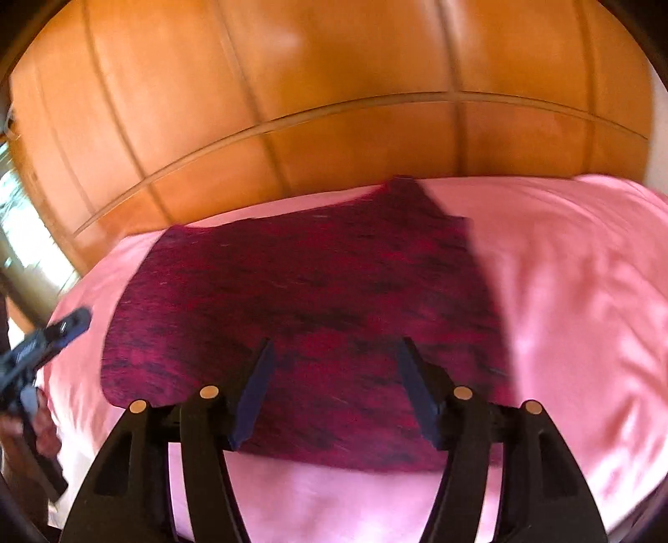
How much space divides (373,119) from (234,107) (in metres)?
0.26

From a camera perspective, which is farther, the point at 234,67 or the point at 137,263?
the point at 137,263

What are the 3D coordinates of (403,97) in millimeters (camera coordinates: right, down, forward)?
(118, -316, 356)

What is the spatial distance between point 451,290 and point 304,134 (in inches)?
15.56

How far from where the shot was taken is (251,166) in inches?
18.50

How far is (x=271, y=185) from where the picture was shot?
0.50 m

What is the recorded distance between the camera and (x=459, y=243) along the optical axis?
20.3 cm

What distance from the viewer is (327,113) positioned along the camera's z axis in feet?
1.28

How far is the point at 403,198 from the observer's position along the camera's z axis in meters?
0.25

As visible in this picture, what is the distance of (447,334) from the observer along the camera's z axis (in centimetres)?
15.6

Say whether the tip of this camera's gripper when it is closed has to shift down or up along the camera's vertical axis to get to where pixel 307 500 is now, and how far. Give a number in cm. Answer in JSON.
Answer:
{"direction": "down", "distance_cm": 10.5}

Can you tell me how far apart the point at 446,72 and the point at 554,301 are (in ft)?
1.31

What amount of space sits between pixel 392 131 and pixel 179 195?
0.50 meters

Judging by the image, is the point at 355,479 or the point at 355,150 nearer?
the point at 355,479

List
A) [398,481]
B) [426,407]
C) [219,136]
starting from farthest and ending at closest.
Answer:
[219,136] > [398,481] > [426,407]

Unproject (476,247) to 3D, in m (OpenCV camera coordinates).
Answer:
(0.157, -0.036, 0.256)

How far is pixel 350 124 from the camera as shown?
0.40m

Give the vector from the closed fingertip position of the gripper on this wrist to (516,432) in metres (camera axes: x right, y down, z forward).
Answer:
(0.054, 0.011, -0.075)

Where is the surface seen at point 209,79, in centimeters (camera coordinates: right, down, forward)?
(-23.5, -37.6, 33.3)

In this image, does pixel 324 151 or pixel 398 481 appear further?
pixel 324 151

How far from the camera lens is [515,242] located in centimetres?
24.1

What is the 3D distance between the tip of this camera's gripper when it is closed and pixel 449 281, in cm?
10.5

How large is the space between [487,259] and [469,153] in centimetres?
30.4

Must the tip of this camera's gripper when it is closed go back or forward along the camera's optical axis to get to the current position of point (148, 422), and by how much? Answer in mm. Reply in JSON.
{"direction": "back", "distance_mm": 76}

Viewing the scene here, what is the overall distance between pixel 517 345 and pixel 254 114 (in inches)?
20.45

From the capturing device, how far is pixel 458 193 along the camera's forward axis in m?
0.35

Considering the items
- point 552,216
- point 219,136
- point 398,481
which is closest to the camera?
point 398,481
